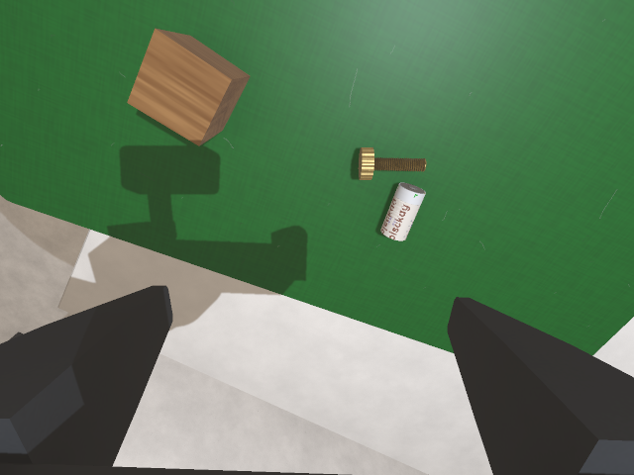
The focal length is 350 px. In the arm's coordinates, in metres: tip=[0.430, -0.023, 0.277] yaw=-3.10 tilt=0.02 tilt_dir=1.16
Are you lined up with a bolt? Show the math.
Bolt: at (385, 163)
Going straight down, the gripper lands at: (319, 151)
Gap right in the picture ~ 0.059 m
Gap up in the picture ~ -0.004 m
Picture right, in the arm's axes = (cos(yaw), sin(yaw)) = (cos(-3.10), sin(-3.10)) = (-0.999, -0.042)
Picture up, in the arm's axes = (-sin(yaw), cos(yaw)) = (0.042, -0.999)
Move = gap right * picture right + gap up * picture up = 0.059 * (-0.999, -0.042) + (-0.004) * (0.042, -0.999) = (-0.059, 0.002) m
Target = tip + move = (0.430, -0.023) + (-0.059, 0.002) = (0.371, -0.021) m
Length of the move = sqrt((-0.059)**2 + 0.002**2) = 0.059 m
Lined up (within 0.02 m)? 0.059 >= 0.02, so no
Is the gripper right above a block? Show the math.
Block: at (186, 86)
Going straight down, the gripper lands at: (319, 151)
Gap right in the picture ~ -0.093 m
Gap up in the picture ~ 0.055 m
Picture right, in the arm's axes = (cos(yaw), sin(yaw)) = (cos(-3.10), sin(-3.10)) = (-0.999, -0.042)
Picture up, in the arm's axes = (-sin(yaw), cos(yaw)) = (0.042, -0.999)
Move = gap right * picture right + gap up * picture up = -0.093 * (-0.999, -0.042) + 0.055 * (0.042, -0.999) = (0.095, -0.051) m
Target = tip + move = (0.430, -0.023) + (0.095, -0.051) = (0.525, -0.074) m
Length of the move = sqrt(0.095**2 + (-0.051)**2) = 0.108 m
Lined up (within 0.02 m)? 0.108 >= 0.02, so no
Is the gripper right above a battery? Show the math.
Battery: at (402, 211)
Going straight down, the gripper lands at: (319, 151)
Gap right in the picture ~ 0.078 m
Gap up in the picture ~ -0.045 m
Picture right, in the arm's axes = (cos(yaw), sin(yaw)) = (cos(-3.10), sin(-3.10)) = (-0.999, -0.042)
Picture up, in the arm's axes = (-sin(yaw), cos(yaw)) = (0.042, -0.999)
Move = gap right * picture right + gap up * picture up = 0.078 * (-0.999, -0.042) + (-0.045) * (0.042, -0.999) = (-0.080, 0.042) m
Target = tip + move = (0.430, -0.023) + (-0.080, 0.042) = (0.350, 0.019) m
Length of the move = sqrt((-0.080)**2 + 0.042**2) = 0.090 m
Lined up (within 0.02 m)? 0.090 >= 0.02, so no
